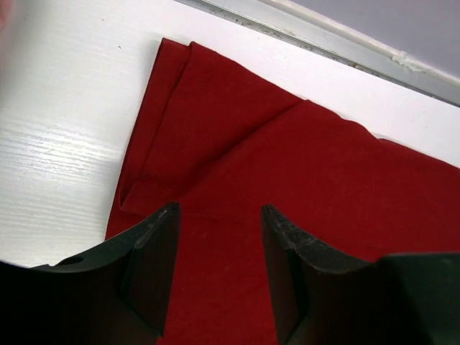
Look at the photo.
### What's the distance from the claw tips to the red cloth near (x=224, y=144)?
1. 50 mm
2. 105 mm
2.

